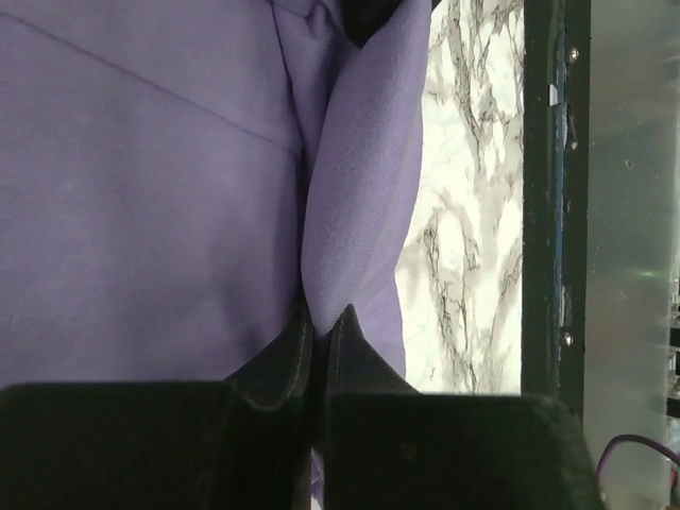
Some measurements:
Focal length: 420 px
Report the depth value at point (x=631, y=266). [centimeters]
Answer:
49.9 cm.
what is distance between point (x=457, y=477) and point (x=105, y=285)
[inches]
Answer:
4.8 in.
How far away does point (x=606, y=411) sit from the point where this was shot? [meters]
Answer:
0.459 m.
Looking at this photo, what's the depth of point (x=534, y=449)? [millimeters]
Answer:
30 mm.
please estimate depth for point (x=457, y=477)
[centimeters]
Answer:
2.9 cm.
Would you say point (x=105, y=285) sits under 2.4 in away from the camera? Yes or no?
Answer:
No.
